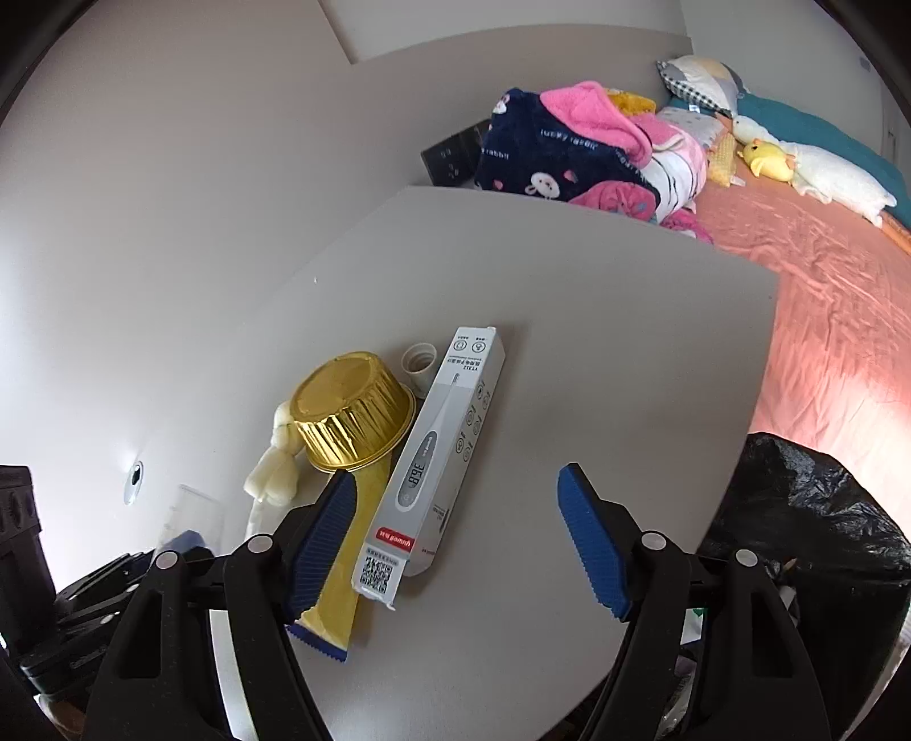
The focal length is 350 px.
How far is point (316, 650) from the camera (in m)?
0.148
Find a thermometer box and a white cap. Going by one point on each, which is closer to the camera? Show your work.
Thermometer box: pixel (439, 455), depth ≈ 17.3 cm
White cap: pixel (419, 364), depth ≈ 22.5 cm
Comparison: 17.3 < 22.5
Closer: thermometer box
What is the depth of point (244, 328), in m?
0.382
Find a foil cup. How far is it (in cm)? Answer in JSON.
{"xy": [352, 416], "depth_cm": 18.0}
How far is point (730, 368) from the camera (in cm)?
16.9
